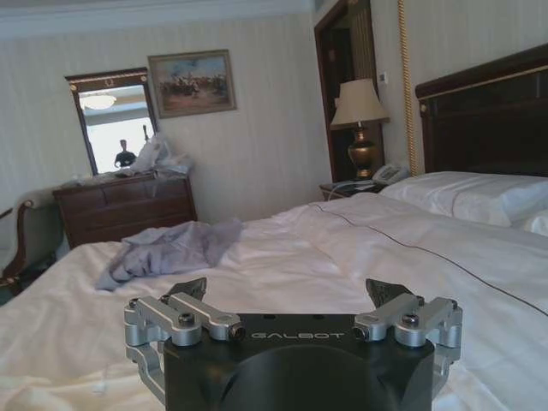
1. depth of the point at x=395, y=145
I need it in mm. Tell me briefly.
Seen from the camera, the point at x=395, y=145 lies at a depth of 2485 mm.
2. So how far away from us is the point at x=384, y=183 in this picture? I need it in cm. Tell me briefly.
Seen from the camera, the point at x=384, y=183 lies at a depth of 217.7 cm.
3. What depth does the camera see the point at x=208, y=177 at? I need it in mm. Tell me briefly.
Measured from the camera, the point at x=208, y=177 is 3585 mm away.
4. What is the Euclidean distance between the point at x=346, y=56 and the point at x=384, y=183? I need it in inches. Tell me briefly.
Going straight from the point at x=346, y=56 to the point at x=384, y=183 covers 76.2 in.
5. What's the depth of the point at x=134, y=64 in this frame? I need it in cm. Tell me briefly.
The distance between the lens and the point at x=134, y=64 is 326.7 cm.
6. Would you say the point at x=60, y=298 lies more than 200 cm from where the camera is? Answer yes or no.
no
